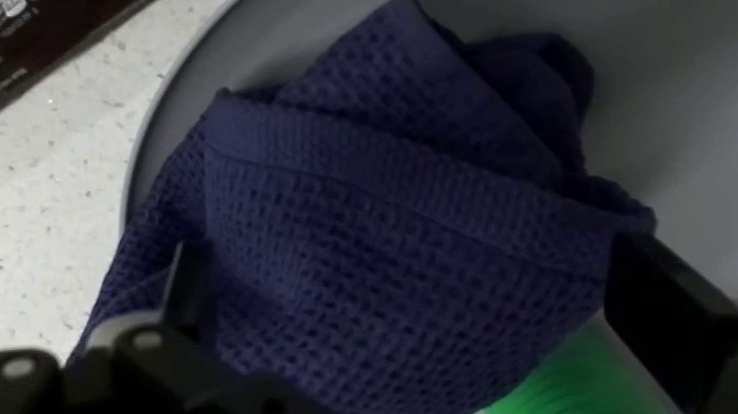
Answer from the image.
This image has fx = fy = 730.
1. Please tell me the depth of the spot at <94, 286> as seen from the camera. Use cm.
28.5 centimetres
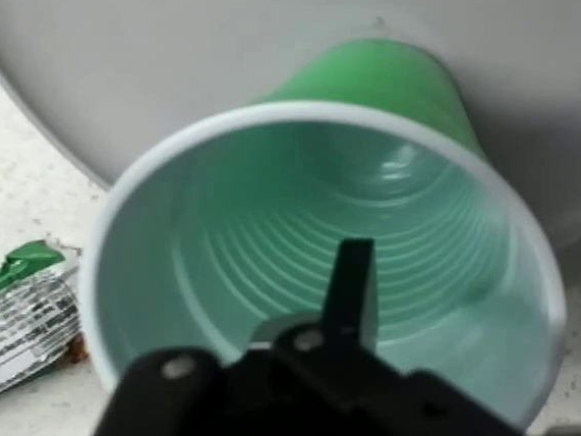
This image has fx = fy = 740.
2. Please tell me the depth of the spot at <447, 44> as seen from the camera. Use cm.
23.3 centimetres
